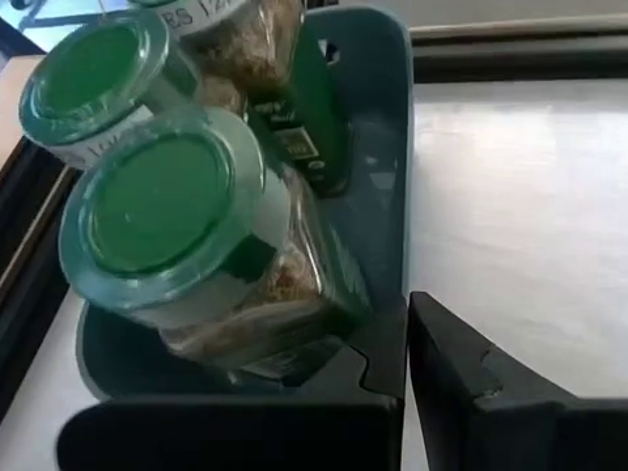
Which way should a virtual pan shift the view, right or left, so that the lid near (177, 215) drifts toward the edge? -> right
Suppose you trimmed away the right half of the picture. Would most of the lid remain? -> yes
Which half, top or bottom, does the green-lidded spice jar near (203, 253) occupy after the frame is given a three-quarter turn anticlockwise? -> top
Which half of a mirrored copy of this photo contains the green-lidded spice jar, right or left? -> right
